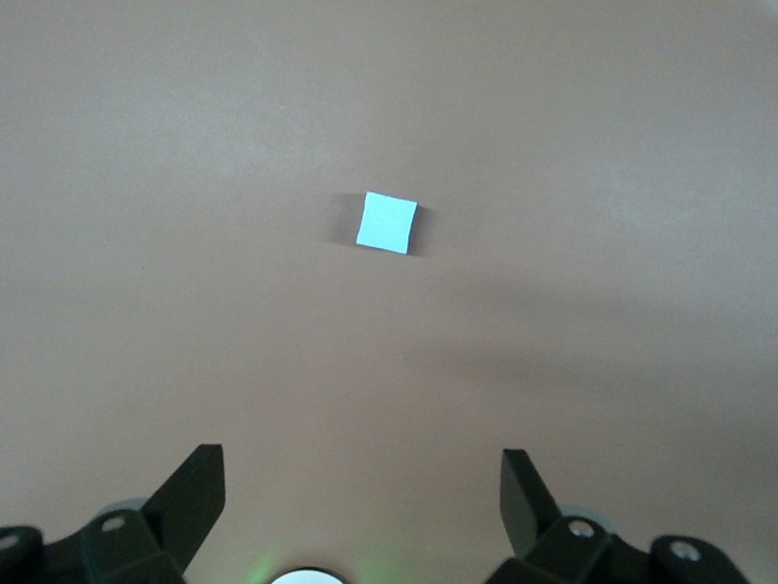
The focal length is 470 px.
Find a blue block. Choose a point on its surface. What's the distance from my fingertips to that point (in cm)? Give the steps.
Where the fingertips would meet: at (363, 475), depth ~ 16.4 cm
Blue block: at (387, 218), depth ~ 54.1 cm
Forward = object depth - fingertip depth = 54.1 - 16.4 = 37.7 cm
Right of the fingertips ~ 0.4 cm
Down from the fingertips ~ -15.3 cm
Total distance = sqrt(forward**2 + right**2 + down**2) = sqrt(37.7**2 + 0.4**2 + (-15.3)**2) = 40.7 cm
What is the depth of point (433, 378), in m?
0.633
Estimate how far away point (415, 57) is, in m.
0.567
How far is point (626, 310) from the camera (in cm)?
61.9
